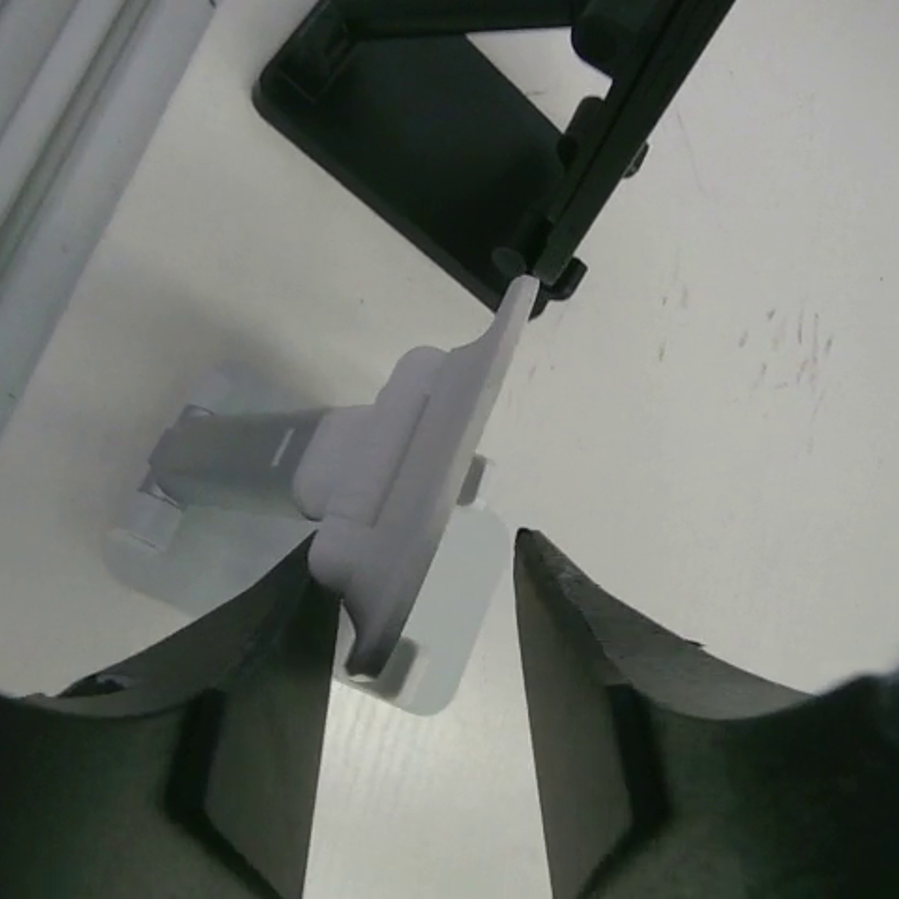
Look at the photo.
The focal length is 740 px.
the small white folding phone stand seen at (394, 469) distance (gripper tips) - 1.7 in
gap fingertips the angled black stand seen at (414, 132) - 5.9 in
